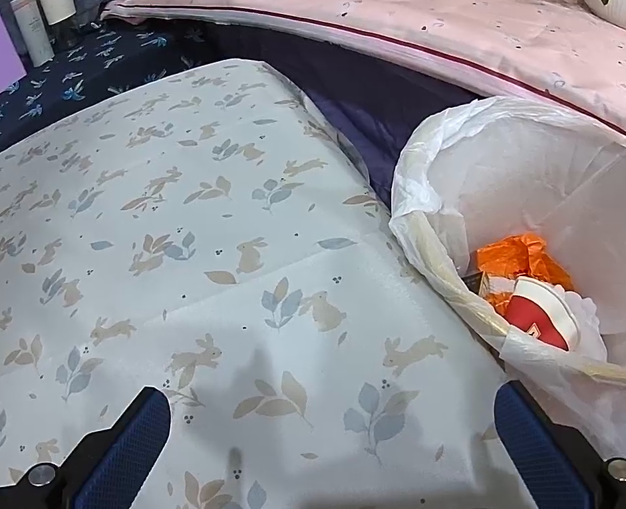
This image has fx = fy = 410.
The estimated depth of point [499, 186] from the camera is 35.3 cm.
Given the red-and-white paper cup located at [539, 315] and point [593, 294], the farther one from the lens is point [593, 294].
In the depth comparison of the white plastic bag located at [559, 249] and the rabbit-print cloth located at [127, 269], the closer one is the rabbit-print cloth.
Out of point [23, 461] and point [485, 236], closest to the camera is point [23, 461].
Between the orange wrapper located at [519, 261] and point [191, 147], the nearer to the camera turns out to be point [191, 147].
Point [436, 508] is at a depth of 13.5 cm.
